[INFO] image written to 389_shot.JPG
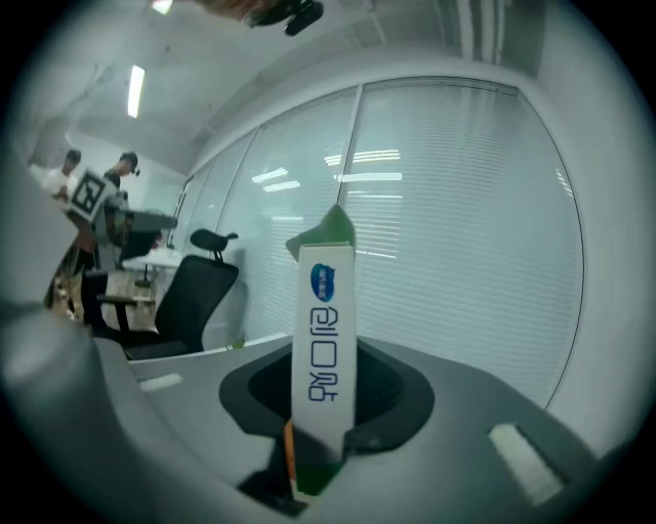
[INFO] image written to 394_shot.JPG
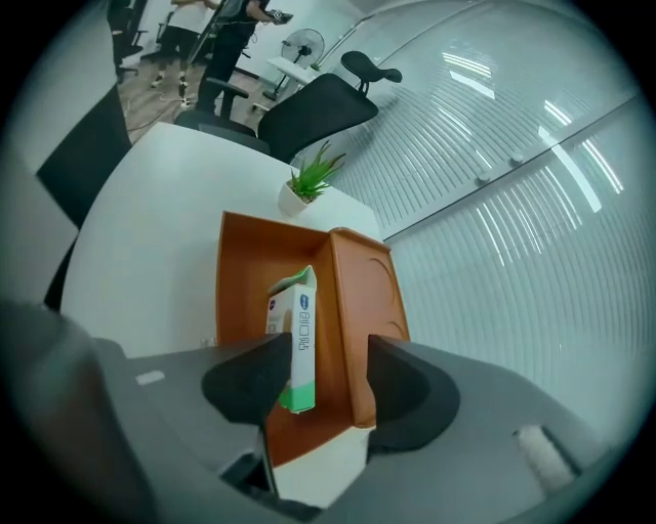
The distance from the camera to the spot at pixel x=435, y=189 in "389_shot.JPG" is 450 millimeters.
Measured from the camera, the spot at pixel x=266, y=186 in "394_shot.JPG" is 299 millimeters away.
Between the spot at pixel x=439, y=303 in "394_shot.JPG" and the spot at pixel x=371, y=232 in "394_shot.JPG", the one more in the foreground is the spot at pixel x=439, y=303 in "394_shot.JPG".
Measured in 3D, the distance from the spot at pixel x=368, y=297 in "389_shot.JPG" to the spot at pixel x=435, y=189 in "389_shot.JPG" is 447 millimeters.
